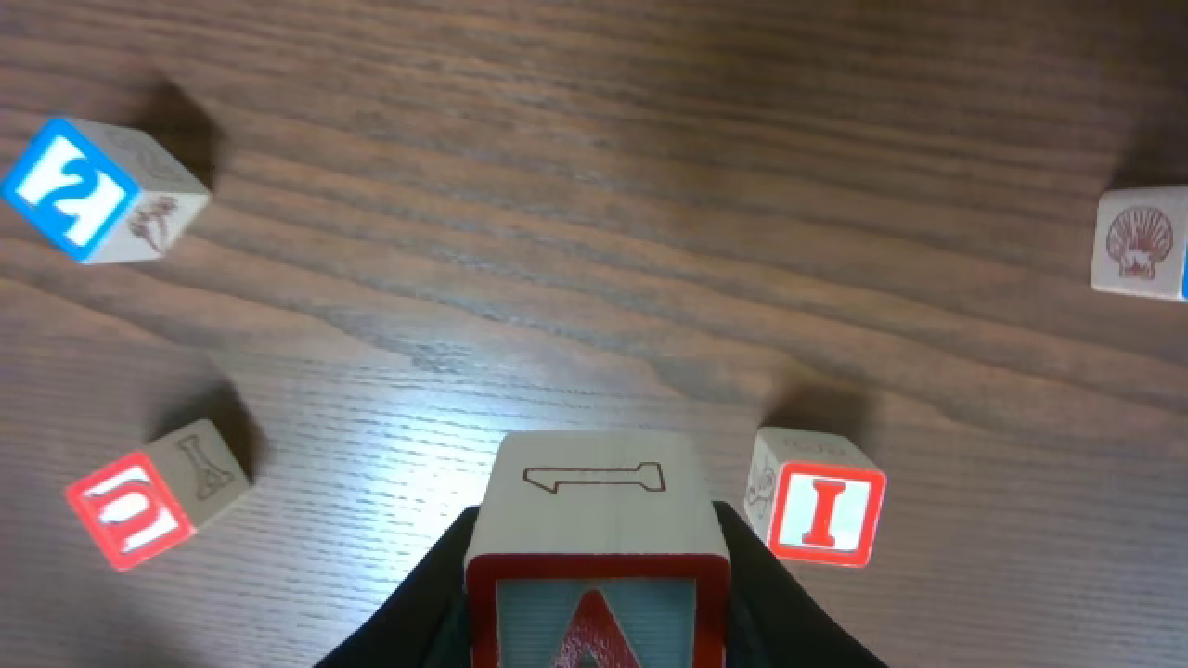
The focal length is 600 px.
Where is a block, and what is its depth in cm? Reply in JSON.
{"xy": [97, 184], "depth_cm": 16.2}
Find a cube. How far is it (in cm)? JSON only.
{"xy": [145, 501], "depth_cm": 17.8}
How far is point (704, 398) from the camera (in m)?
0.197
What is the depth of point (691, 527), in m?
0.071
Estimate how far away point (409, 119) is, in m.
0.185
